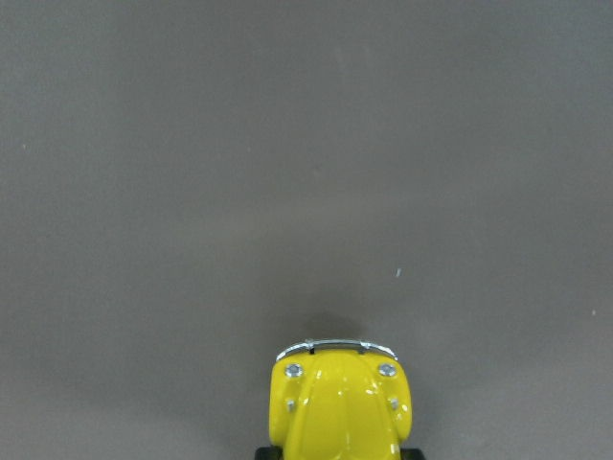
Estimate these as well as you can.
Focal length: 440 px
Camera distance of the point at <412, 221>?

around 186mm

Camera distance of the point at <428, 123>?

around 192mm

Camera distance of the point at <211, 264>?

around 176mm

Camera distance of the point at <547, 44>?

around 202mm

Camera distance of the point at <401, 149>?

around 189mm

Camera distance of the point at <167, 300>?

around 173mm

